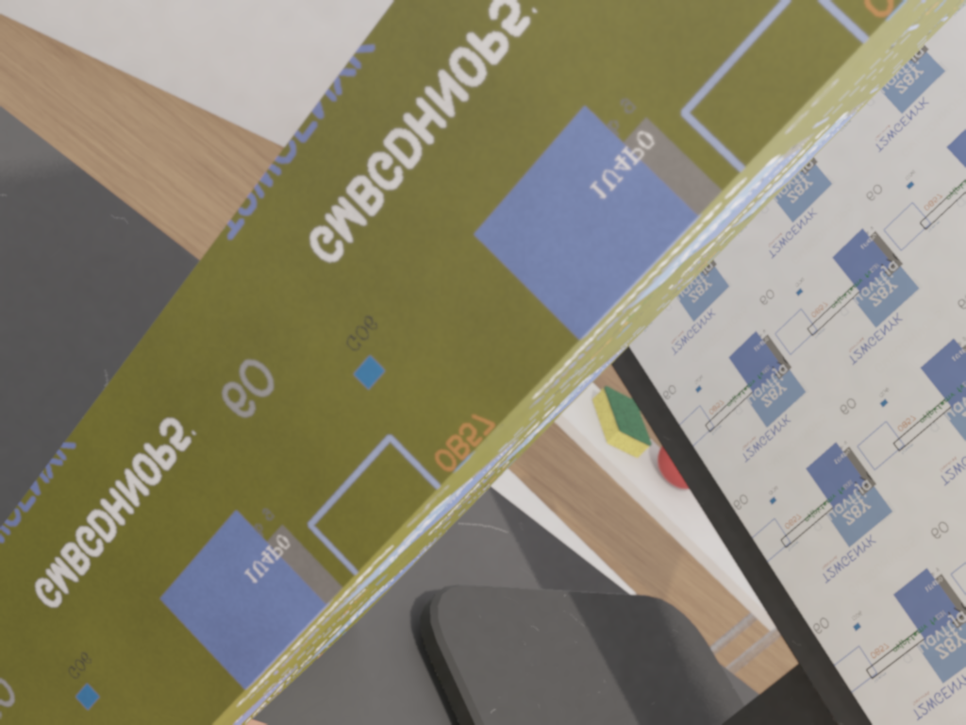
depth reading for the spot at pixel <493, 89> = 193 mm.
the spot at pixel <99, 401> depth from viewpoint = 233 mm.
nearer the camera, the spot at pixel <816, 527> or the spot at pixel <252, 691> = The spot at pixel <252, 691>.
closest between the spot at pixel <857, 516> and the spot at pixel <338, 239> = The spot at pixel <338, 239>.
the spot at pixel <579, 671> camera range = 514 mm.
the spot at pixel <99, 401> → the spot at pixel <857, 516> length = 302 mm.
